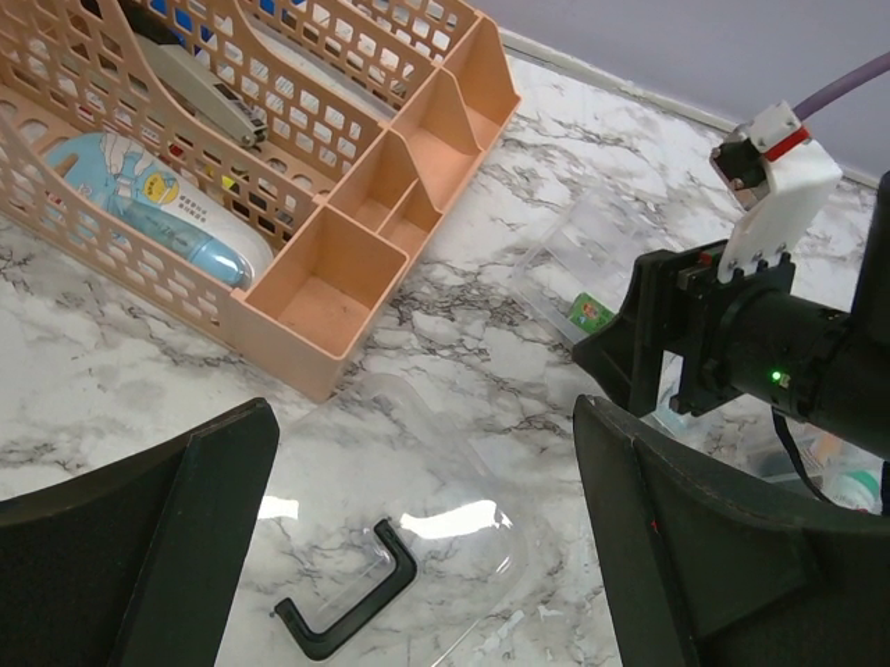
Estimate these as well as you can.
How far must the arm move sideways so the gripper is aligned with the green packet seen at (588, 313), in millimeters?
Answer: Roughly 122mm right.
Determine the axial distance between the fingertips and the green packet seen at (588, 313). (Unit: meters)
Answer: Estimated 0.22m.
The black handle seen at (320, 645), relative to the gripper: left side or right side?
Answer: I'd say left.
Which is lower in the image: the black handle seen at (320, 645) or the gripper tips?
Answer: In the image, the black handle seen at (320, 645) appears lower than the gripper tips.
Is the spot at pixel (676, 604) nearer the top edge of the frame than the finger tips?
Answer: No.
